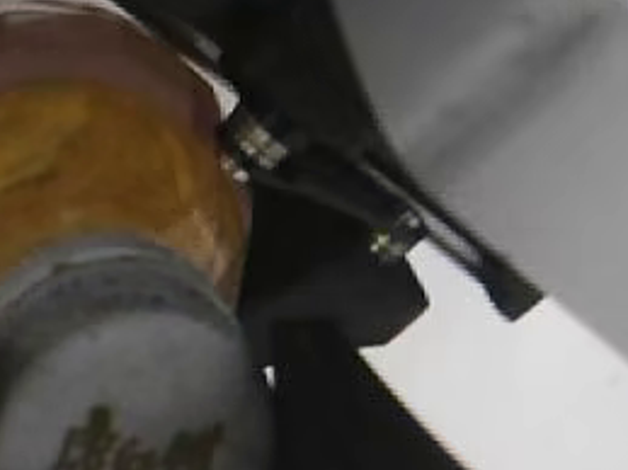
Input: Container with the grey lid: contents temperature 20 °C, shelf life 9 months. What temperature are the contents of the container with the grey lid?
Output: 20 °C
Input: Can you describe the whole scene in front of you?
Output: A rounded container with a greyish lid and an orange-brown body fills the left side, with some dark lettering on the lid. Black mechanical parts with small shiny metal pieces run through the middle. The right side is pale grey and white, and the whole picture is blurry.
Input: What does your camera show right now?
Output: It shows a container with a grey lid and an orange-brown body on the left, next to black mechanical parts against a pale background.
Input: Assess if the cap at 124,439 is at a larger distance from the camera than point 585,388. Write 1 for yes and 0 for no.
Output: 0
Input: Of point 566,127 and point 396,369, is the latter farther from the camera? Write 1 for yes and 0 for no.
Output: 1
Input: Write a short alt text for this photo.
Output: A blurry close-up of a grey-capped container with orange-brown contents beside dark gripper parts.
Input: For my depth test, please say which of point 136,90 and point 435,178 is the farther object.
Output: Point 136,90
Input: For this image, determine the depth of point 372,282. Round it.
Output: 0.19 m
